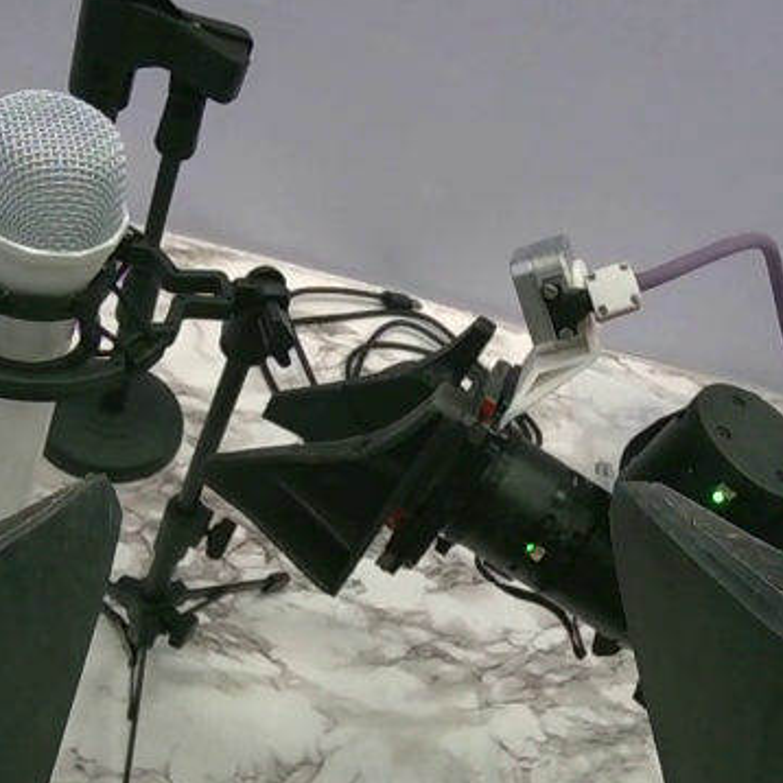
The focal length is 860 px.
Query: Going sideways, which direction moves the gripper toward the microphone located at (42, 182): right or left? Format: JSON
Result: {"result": "left"}
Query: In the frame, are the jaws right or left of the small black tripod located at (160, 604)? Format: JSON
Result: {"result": "right"}
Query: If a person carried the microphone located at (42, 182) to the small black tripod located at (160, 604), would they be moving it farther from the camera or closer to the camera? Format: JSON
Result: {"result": "farther"}
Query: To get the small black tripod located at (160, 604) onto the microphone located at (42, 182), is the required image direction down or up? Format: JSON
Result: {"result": "up"}
